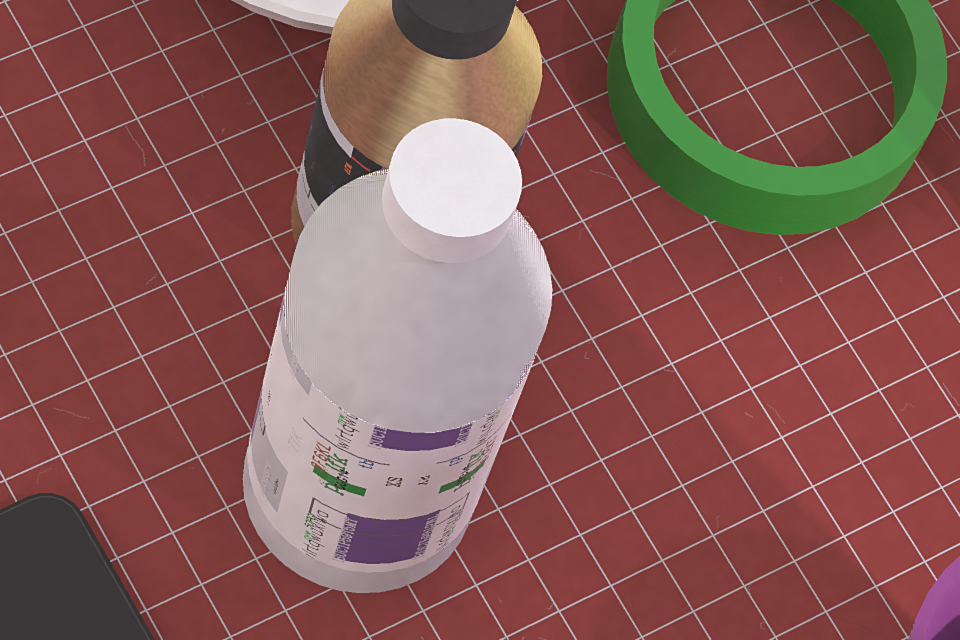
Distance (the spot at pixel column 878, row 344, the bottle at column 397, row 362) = 8.5 inches.
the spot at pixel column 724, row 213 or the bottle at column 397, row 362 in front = The bottle at column 397, row 362.
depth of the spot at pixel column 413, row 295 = 32.2 inches.
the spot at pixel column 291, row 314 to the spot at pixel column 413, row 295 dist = 1.7 inches.
